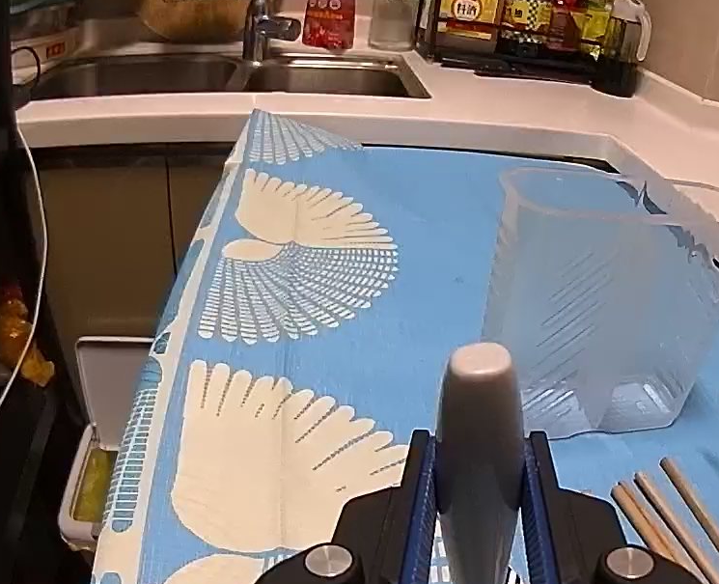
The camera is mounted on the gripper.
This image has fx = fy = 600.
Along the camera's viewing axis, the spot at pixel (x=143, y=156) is 27.8 in out.
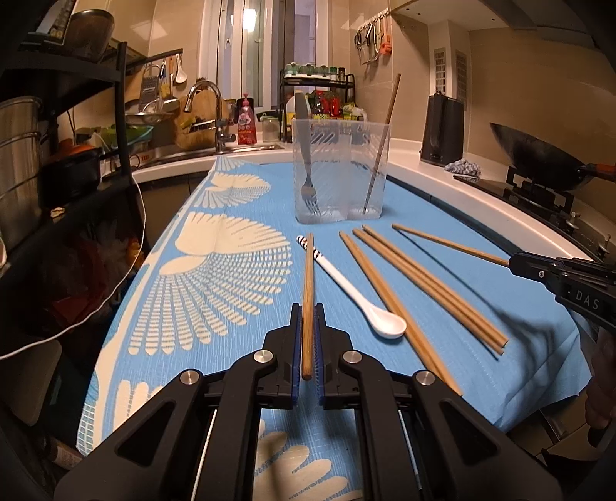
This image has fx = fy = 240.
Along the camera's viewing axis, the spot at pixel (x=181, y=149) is 42.1 in out.
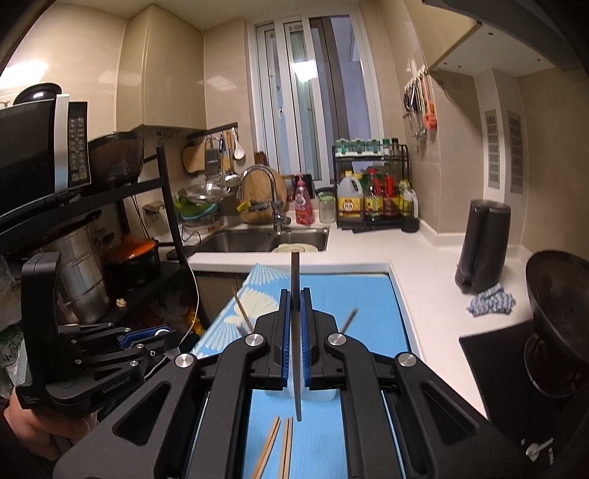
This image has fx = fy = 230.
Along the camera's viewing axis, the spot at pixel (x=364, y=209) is 42.5 in out.
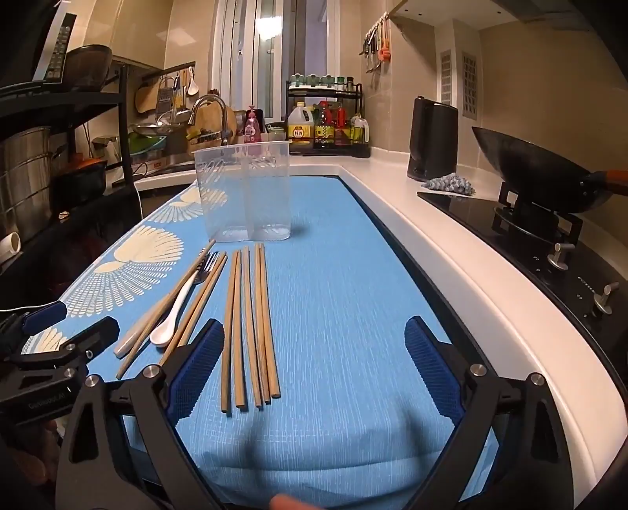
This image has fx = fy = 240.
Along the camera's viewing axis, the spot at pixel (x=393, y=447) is 4.5 in out.
